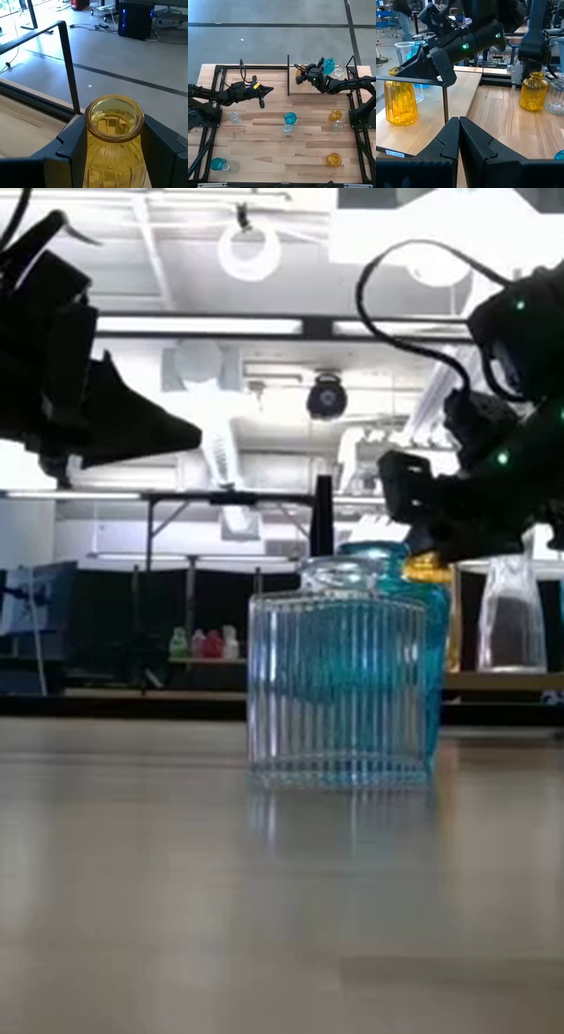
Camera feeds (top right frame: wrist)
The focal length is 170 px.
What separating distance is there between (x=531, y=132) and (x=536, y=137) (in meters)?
0.017

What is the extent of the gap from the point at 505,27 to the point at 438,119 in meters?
0.230

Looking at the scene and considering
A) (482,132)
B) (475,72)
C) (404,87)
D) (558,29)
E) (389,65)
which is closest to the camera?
(482,132)

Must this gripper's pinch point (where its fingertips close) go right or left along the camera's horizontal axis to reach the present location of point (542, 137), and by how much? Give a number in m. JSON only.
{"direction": "right", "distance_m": 0.161}

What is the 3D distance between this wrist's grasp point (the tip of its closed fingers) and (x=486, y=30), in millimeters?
225

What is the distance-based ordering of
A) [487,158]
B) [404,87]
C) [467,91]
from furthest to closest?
[467,91] → [404,87] → [487,158]

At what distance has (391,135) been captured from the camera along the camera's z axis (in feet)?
1.003

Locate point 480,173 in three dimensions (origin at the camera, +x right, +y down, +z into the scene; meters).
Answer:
(0.004, 0.030, 0.064)

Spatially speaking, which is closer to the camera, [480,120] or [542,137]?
[542,137]

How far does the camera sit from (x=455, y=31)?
0.287 metres

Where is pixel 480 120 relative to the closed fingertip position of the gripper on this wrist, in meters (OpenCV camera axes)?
(0.030, 0.048, 0.327)

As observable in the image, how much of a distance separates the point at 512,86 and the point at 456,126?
538mm

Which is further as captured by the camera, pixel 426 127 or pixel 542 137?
pixel 542 137

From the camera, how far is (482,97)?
544 mm

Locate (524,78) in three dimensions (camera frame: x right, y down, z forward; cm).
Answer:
(17.8, -5.3, 59.5)

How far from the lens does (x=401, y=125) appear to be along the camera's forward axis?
1.099 feet

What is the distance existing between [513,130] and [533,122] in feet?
0.217

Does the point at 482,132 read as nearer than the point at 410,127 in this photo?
Yes

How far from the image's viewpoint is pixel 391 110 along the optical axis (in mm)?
324

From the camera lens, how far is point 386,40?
17.321ft

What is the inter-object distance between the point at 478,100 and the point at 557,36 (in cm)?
151.6

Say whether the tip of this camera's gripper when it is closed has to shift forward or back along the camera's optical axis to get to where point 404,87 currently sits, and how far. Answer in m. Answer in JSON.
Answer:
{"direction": "forward", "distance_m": 0.203}

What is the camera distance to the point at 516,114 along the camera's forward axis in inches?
18.41

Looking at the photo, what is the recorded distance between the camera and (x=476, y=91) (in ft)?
1.629

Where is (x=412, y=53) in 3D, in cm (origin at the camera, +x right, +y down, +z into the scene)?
(-14.0, -9.7, 39.4)

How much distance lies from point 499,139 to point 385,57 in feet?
13.949

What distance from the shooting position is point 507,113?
0.474m
